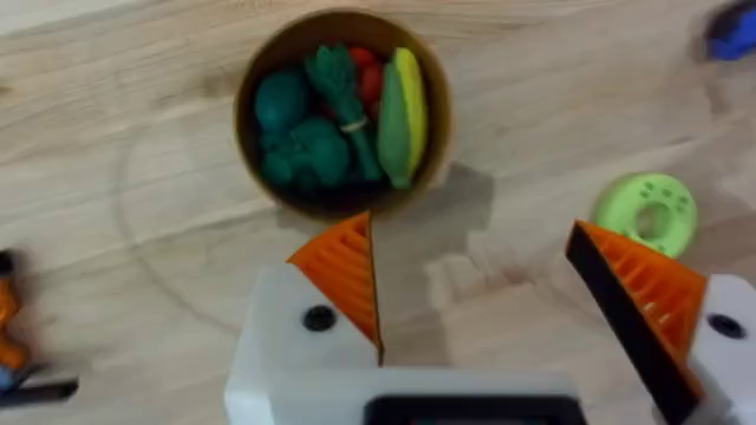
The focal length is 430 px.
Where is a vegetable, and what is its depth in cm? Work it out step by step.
Position in the image: (402, 113)
Endpoints: (402, 47), (402, 189)
Size in the image = 189 − 47 = 142 px
True size ≈ 9.6 cm
Depth = focal length × true size / size in the image = 430 × 9.6 / 142 = 29.1 cm
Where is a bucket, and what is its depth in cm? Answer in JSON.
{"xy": [440, 87], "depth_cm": 29.5}
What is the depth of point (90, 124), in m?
0.344
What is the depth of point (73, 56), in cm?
33.4
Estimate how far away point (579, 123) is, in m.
0.393
